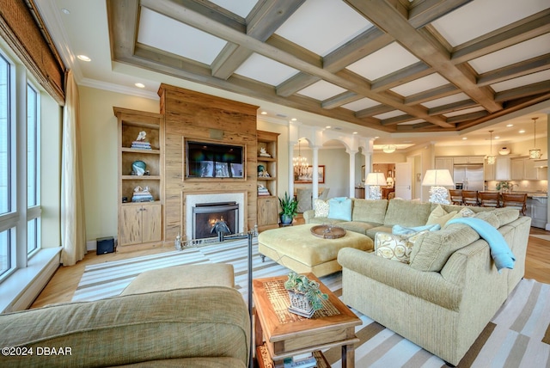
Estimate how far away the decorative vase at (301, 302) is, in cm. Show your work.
Edge pixels: (288, 310), (315, 310)
Real size ~ 14.0 cm
Apparent size = 315 - 288 = 27 px
Focal length ~ 230 px
Distance = focal length * real size / apparent size = 230 * 14.0 / 27 = 119.3 cm
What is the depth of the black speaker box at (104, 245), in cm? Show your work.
Edge pixels: (96, 245), (115, 245)
Real size ~ 29.4 cm
Apparent size = 115 - 96 = 19 px
Distance = focal length * real size / apparent size = 230 * 29.4 / 19 = 355.9 cm
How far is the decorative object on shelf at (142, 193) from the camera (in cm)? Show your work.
Edge pixels: (131, 197), (153, 197)
Real size ~ 36.2 cm
Apparent size = 153 - 131 = 22 px
Distance = focal length * real size / apparent size = 230 * 36.2 / 22 = 378.5 cm
